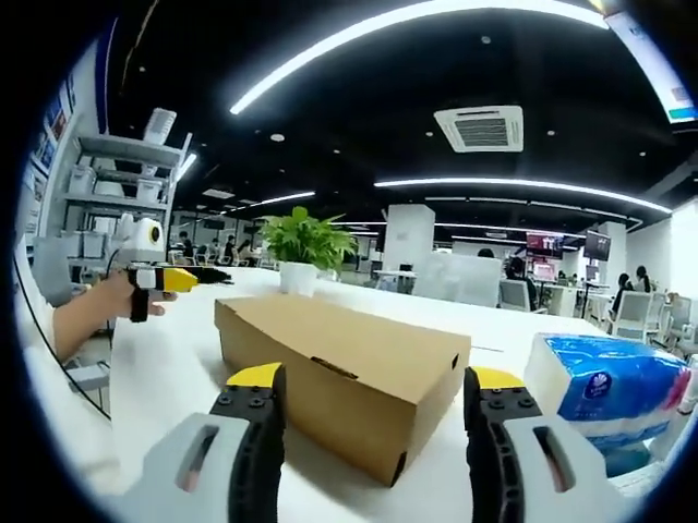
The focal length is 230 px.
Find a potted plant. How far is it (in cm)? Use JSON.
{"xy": [307, 244], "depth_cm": 77.9}
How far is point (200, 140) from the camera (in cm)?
263.6
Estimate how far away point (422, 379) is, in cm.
13.3
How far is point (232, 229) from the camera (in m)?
5.089
